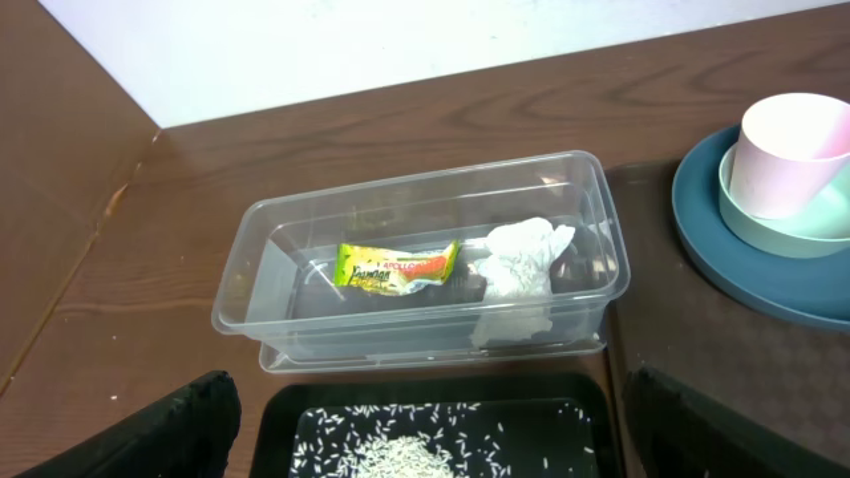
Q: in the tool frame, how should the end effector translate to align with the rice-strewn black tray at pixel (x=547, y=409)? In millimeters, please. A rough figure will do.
right 95 millimetres and down 198 millimetres

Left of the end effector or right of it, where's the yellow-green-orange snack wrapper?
left

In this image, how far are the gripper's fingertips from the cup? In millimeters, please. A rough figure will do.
roughly 392 millimetres

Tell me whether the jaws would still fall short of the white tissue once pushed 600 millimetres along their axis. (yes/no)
no

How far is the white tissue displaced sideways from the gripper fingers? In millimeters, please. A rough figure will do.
right 89 millimetres

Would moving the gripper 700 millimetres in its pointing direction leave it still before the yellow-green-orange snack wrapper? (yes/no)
no

